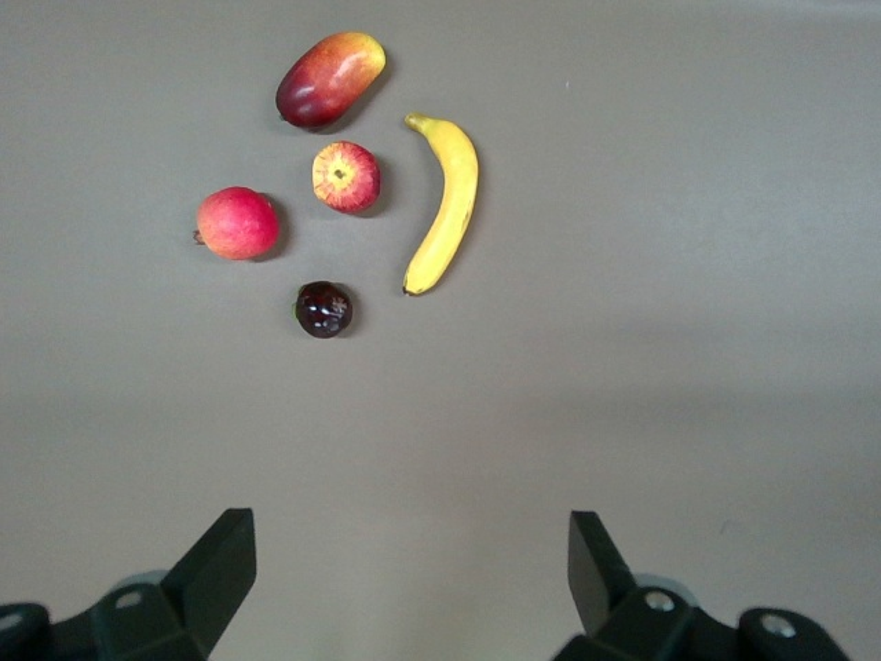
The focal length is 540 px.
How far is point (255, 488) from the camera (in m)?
0.638
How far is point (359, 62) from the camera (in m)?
0.526
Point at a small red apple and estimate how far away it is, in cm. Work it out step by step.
Position in the image: (344, 168)
Edge pixels: (346, 141), (346, 212)
Size in the image = 212 - 141 = 71 px
True size ~ 6.9 cm
Depth = focal length * true size / size in the image = 540 * 6.9 / 71 = 52.5 cm
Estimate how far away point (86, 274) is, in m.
0.613
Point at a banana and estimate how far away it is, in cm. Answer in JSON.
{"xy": [450, 145], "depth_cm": 54.4}
